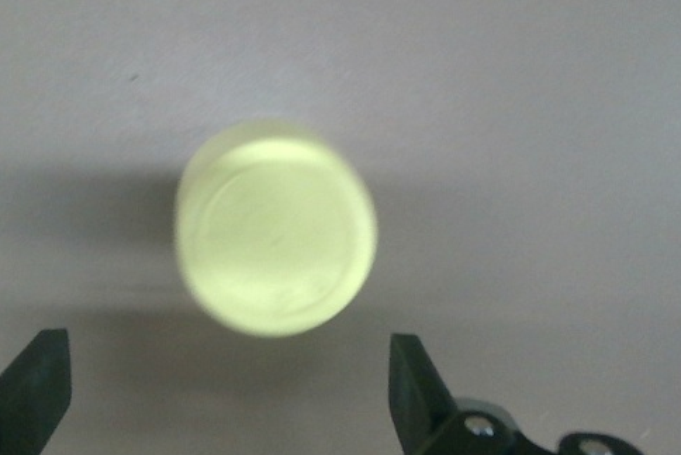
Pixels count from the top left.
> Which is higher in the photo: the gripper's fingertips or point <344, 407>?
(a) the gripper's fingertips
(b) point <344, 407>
a
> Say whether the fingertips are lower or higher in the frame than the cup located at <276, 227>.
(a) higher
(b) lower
b
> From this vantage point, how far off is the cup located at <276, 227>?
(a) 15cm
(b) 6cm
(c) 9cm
a
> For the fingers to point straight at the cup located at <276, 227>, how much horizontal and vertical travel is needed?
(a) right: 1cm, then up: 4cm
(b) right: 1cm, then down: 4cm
a
